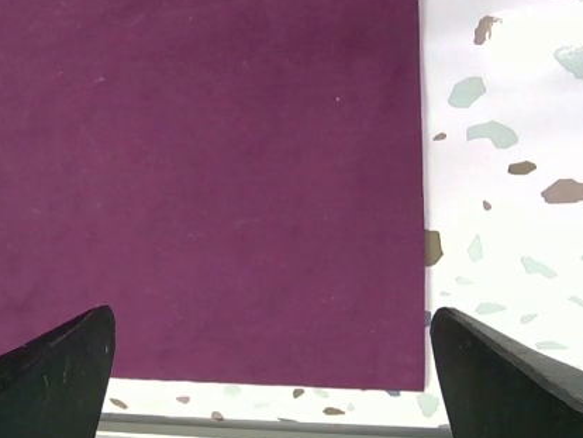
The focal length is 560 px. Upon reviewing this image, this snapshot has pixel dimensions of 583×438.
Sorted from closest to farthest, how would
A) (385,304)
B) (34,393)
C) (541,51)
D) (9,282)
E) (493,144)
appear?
(34,393) → (541,51) → (493,144) → (385,304) → (9,282)

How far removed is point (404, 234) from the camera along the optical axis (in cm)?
25.1

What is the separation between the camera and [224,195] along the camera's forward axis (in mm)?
256

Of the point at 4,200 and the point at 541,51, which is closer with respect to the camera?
the point at 541,51

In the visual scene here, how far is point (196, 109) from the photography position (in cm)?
23.4

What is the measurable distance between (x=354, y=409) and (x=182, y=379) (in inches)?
4.17

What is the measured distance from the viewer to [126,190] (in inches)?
10.39

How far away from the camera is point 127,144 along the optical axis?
24.9 cm

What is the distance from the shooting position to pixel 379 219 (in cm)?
24.8

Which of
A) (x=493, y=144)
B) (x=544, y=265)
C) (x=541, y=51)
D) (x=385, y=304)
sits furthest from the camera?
(x=385, y=304)

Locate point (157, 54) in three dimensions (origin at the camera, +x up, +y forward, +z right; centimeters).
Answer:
(6.6, 22.4, -5.4)

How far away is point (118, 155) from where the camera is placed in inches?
9.99

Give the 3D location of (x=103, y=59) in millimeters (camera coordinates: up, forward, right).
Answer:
(65, 229, -77)

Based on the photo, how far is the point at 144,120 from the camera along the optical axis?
24.1cm

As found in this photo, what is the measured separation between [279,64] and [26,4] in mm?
104

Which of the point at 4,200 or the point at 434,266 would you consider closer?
the point at 434,266

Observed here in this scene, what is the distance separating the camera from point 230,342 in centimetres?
30.9

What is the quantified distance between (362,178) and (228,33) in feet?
0.262

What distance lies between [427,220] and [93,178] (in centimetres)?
15.7

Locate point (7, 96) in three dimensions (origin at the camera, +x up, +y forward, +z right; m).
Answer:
(0.055, 0.246, -0.127)

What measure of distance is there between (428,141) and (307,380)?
0.523 feet

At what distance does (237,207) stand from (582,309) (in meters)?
0.167
